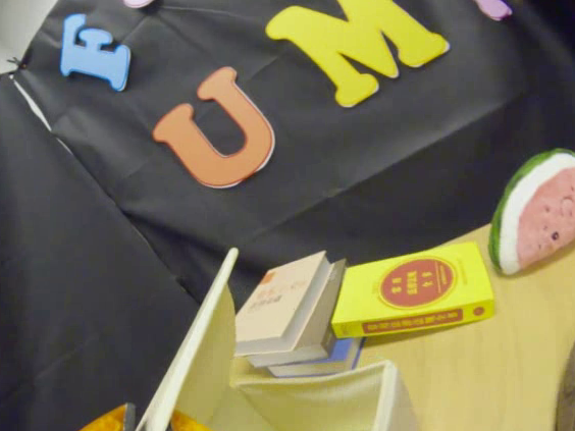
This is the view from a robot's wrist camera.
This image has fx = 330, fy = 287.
depth to the yellow book at (418, 290): 498 mm
depth reading for point (277, 228): 923 mm
straight-line distance point (268, 33) to the yellow book at (418, 290): 706 mm
point (216, 249) observed depth: 991 mm
